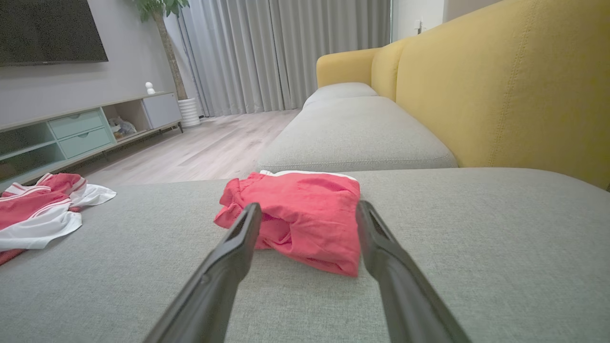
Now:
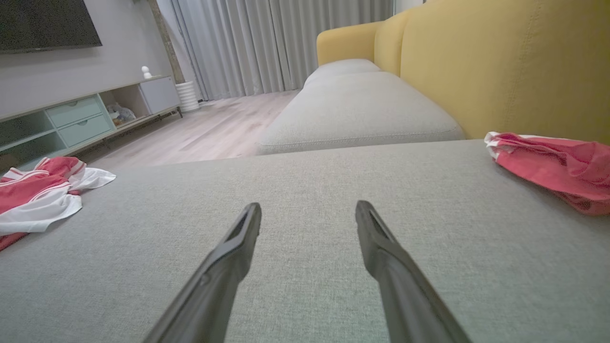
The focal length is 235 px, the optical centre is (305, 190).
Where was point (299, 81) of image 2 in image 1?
[298, 100]
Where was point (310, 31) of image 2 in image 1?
[310, 53]
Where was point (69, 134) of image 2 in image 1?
[69, 146]
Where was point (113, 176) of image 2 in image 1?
[114, 193]
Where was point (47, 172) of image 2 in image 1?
[49, 188]
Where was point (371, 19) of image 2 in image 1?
[369, 43]
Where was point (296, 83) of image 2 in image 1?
[296, 103]
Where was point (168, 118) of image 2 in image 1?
[169, 133]
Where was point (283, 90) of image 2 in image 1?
[283, 109]
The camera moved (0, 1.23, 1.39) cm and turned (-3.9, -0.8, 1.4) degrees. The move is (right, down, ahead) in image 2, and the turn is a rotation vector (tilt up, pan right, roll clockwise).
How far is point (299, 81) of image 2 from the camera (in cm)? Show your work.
Match in image 1: (298, 100)
Lens distortion: small
With the camera's turn undone = (298, 100) rotated by (3.9, 0.8, -1.4) degrees = (299, 81)
Parallax in x = 299 - 299 = 0 px, too small to triangulate
Depth by eye: about 343.3 cm
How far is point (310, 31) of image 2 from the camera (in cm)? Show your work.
Match in image 1: (310, 53)
Lens distortion: small
With the camera's turn undone = (310, 53) rotated by (3.9, 0.8, -1.4) degrees = (310, 30)
Parallax in y = 30 - 31 = -1 px, too small to triangulate
Depth by eye: about 310.4 cm
